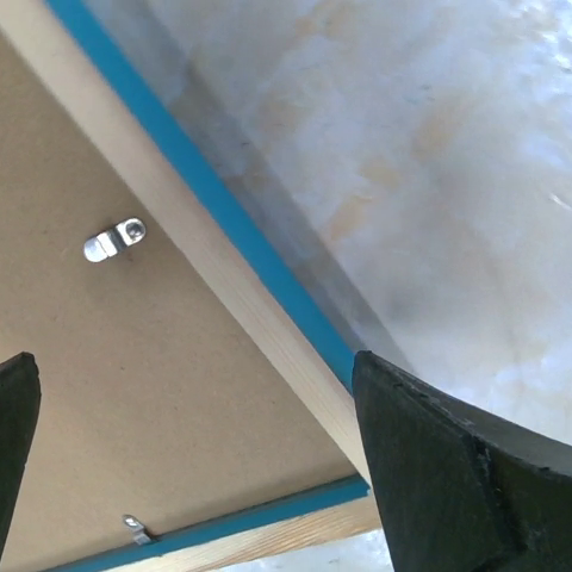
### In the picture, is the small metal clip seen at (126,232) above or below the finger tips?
The small metal clip seen at (126,232) appears above the finger tips in the picture.

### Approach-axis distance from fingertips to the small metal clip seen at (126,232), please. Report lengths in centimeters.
4.5 cm from the fingertips.

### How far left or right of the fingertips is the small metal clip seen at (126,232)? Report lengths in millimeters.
24 mm to the left, approximately.

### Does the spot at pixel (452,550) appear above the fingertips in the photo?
No.

